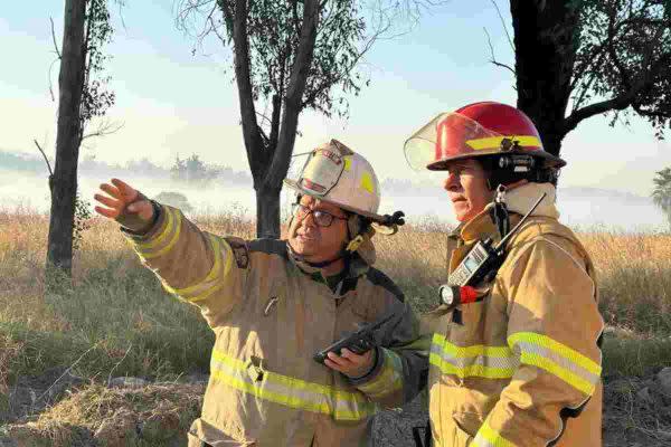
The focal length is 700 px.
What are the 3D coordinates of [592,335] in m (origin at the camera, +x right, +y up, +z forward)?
(0.70, -0.31, 1.91)

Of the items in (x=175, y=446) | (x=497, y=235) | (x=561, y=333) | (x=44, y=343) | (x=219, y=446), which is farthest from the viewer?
(x=44, y=343)

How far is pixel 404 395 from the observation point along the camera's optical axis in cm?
282

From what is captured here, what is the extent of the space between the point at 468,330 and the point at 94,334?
4.79 m

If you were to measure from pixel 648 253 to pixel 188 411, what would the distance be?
9.10m

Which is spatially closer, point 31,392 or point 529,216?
point 529,216

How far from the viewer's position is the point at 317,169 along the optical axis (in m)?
3.02

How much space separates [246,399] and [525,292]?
4.02 ft

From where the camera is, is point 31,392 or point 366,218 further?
point 31,392

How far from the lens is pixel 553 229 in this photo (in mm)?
2049

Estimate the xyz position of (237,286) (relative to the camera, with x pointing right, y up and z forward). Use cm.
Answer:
(-39, -25, 276)

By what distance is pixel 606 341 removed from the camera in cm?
688

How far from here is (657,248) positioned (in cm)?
1180

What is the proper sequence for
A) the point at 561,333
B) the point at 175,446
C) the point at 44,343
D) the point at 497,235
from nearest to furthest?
1. the point at 561,333
2. the point at 497,235
3. the point at 175,446
4. the point at 44,343

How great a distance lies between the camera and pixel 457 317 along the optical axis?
7.15 feet

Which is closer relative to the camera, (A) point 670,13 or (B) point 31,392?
(B) point 31,392

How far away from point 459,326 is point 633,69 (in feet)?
24.7

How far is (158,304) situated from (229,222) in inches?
287

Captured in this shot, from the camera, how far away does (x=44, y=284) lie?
873 centimetres

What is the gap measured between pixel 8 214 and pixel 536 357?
1659 centimetres

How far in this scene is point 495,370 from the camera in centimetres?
207

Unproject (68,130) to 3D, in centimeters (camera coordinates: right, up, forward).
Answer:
(-370, 129, 966)

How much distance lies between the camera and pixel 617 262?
1031 cm
